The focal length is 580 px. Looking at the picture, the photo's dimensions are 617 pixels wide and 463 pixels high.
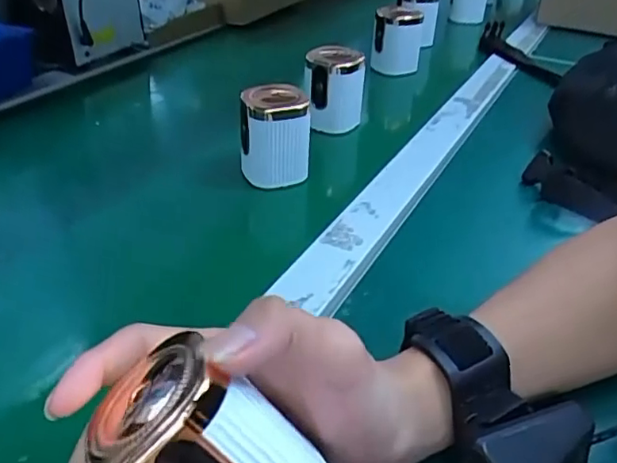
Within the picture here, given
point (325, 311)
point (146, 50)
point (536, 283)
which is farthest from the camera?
point (146, 50)

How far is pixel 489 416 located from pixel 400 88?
1.877ft

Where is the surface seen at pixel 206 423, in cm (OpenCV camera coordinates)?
(-3.1, 5.9, 17.7)

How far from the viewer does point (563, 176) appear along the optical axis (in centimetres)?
48.7

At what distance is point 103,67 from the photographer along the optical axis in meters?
0.715

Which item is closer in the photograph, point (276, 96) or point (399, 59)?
point (276, 96)

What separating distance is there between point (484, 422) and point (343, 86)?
377 mm

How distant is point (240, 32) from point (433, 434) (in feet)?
2.608

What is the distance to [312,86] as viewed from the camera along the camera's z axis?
0.560 meters

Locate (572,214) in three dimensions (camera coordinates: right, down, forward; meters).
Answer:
(0.210, -0.014, 0.468)

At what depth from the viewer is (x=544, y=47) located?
34.11 inches

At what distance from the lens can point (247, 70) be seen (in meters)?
0.932

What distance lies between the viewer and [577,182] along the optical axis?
0.477 meters

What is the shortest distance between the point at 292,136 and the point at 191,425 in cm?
32.5

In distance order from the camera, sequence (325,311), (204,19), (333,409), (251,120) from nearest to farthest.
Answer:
(333,409) < (325,311) < (251,120) < (204,19)

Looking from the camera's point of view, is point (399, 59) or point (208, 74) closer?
point (399, 59)

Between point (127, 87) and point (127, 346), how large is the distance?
2.008 feet

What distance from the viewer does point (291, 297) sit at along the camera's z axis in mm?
366

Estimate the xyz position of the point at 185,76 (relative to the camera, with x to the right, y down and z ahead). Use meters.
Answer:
(-0.190, -0.238, 0.874)

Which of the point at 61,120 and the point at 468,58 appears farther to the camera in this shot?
the point at 468,58

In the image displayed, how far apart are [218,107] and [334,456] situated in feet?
2.468

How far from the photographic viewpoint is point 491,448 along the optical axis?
239 millimetres

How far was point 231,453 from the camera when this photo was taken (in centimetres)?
18.3
